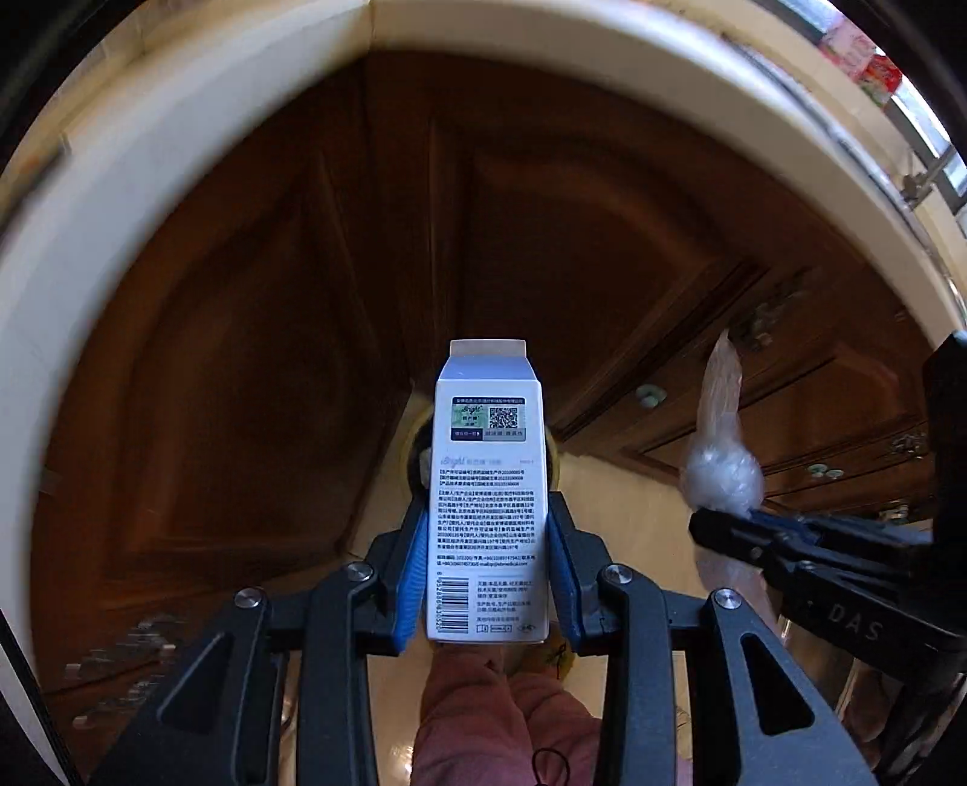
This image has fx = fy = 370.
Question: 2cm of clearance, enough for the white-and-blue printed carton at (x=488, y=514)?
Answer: No

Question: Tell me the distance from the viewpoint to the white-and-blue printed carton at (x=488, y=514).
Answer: 106mm

